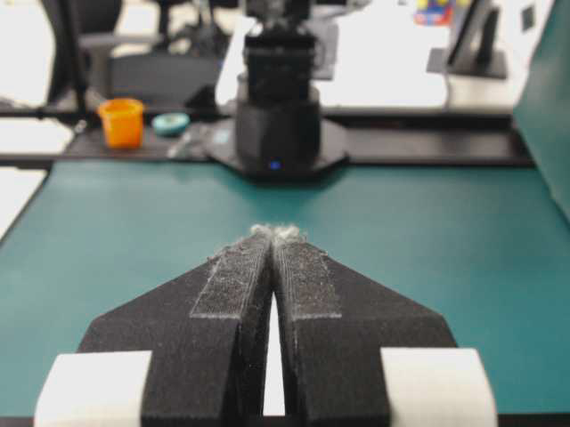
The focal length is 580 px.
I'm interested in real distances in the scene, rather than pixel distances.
Distance between pixel 297,49 and pixel 550,305 please
A rough figure will do. Write numbers in words.
Forty-three centimetres.

Distance between pixel 170,244 and pixel 28,382 please
A rough figure will do. Write numbers in words.
Twenty-three centimetres.

Distance between pixel 42,237 and pixel 189,205 please
A rough figure will do. Write numbers in words.
Eighteen centimetres.

Give me the depth of pixel 550,305. A rough figure will do. Write numbers in words.
Fifty-eight centimetres.

Depth reading at pixel 42,237? A rough figure will do. Write numbers in words.
Sixty-seven centimetres.

Which has the lower depth value, pixel 189,205 or pixel 28,382?
Pixel 28,382.

What's the camera's distance to pixel 170,244? A rough figure will do. Write numbers in words.
Sixty-six centimetres.

